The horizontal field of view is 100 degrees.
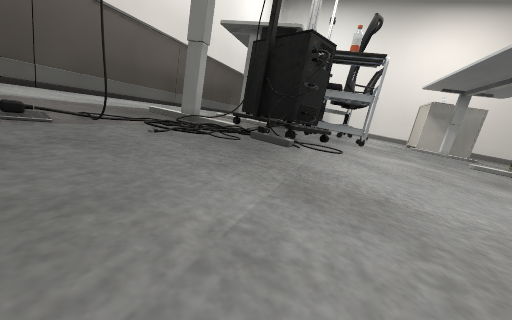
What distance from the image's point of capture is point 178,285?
12.2cm

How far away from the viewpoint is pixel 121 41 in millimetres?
1651

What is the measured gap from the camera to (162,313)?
0.105 m

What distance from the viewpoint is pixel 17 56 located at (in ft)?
3.886

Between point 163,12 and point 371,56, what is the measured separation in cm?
190.2

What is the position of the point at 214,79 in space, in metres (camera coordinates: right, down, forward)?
(-0.538, -1.044, 2.793)

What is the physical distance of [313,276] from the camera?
0.149 meters

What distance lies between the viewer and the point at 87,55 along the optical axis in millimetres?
1476

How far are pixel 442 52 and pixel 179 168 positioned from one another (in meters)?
5.586

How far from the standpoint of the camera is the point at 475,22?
3837 mm

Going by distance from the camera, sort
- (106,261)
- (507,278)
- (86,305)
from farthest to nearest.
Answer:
(507,278)
(106,261)
(86,305)

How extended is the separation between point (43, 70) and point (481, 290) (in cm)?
193.9

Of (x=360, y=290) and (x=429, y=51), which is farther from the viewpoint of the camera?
(x=429, y=51)

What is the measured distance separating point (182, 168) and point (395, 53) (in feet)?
17.641

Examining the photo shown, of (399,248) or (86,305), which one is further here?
(399,248)

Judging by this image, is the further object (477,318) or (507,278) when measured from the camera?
(507,278)

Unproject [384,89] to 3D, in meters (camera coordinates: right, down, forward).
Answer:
(2.661, -1.460, 4.463)

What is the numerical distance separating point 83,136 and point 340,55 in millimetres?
1625

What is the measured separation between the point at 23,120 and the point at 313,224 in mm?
581

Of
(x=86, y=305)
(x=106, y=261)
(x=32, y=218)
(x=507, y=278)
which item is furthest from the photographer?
(x=507, y=278)

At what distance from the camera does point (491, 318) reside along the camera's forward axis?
14.2cm

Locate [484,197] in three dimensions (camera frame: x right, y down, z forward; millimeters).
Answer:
(574, 94, 541)

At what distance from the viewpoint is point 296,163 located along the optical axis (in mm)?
521
